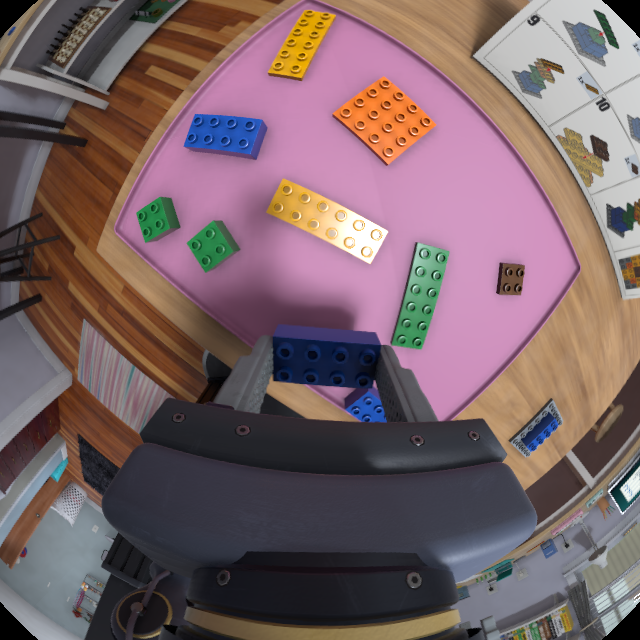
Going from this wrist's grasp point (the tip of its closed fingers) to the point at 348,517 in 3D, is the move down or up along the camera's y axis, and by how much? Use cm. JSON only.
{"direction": "down", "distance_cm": 2.0}

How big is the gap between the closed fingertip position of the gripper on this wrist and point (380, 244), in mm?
102

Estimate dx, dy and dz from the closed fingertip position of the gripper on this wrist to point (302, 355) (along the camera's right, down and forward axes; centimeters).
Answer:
(-1.4, -0.1, -1.2)

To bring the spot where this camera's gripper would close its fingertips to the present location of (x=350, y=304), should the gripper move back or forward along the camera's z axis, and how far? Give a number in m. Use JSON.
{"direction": "forward", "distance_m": 0.062}

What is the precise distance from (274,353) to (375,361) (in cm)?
6.1

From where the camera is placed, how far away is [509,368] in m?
0.250

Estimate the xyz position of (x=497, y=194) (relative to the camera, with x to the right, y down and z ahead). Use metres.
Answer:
(0.168, -0.119, 0.182)

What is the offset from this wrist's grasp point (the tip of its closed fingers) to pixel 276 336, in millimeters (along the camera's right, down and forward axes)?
(-28, -12, -16)

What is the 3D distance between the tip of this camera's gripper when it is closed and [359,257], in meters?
0.089

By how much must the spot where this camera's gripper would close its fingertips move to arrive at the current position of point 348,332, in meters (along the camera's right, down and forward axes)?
(0.014, -0.014, -0.002)

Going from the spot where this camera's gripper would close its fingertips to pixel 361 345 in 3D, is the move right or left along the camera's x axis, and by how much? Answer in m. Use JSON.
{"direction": "right", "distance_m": 0.021}

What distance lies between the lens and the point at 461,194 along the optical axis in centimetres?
18.6

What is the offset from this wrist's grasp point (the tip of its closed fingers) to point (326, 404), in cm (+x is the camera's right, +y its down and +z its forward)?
(0.4, 7.0, 10.6)

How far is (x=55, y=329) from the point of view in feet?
3.641

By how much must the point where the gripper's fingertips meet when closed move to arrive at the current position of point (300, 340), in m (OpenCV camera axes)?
(-0.015, -0.010, -0.016)

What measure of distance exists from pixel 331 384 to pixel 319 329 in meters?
0.035

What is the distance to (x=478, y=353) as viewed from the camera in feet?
0.785

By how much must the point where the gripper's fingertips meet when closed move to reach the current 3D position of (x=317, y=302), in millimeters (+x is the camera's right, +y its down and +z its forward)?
(-6, -37, 62)

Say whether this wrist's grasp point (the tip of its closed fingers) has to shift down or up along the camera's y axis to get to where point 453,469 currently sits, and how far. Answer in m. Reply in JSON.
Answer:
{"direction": "down", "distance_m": 0.019}

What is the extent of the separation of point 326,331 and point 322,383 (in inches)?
1.28
